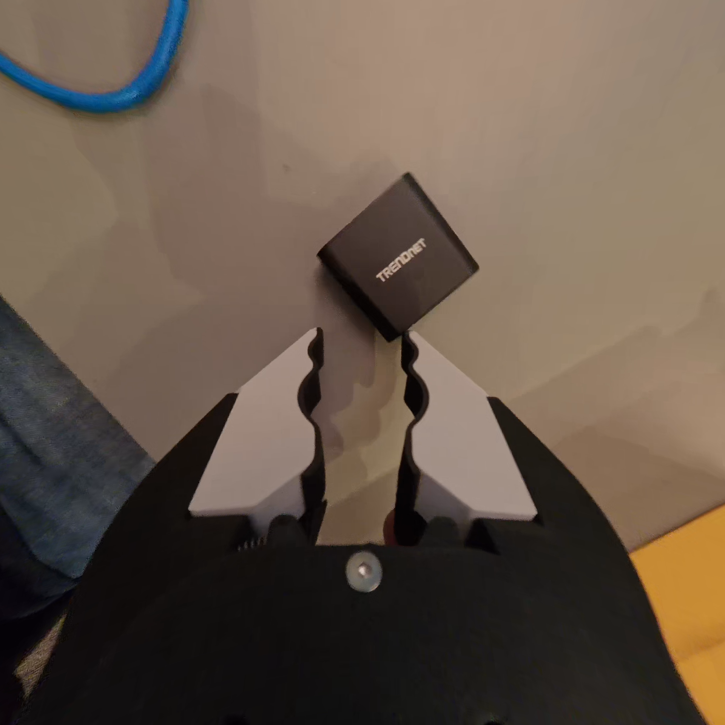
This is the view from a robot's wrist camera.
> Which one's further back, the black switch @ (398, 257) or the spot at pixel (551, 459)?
the black switch @ (398, 257)
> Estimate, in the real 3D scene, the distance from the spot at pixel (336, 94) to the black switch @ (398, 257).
8.1 cm
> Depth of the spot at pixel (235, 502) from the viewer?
6.4 cm
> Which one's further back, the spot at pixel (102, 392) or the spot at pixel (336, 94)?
the spot at pixel (102, 392)
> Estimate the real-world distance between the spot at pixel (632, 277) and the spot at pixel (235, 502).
20.1 cm
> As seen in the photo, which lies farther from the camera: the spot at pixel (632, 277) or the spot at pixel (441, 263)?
the spot at pixel (632, 277)
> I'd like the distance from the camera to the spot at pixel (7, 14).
12.7 cm
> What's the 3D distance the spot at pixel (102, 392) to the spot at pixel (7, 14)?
16.5 cm
